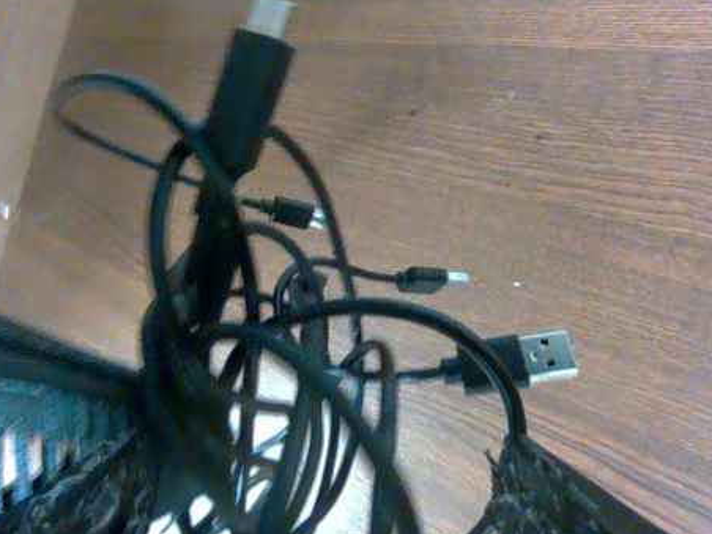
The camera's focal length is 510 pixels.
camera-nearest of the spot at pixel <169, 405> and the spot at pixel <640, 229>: the spot at pixel <169, 405>
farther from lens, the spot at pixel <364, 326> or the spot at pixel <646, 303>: the spot at pixel <364, 326>
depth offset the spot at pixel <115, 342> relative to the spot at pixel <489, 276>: 8.2 inches
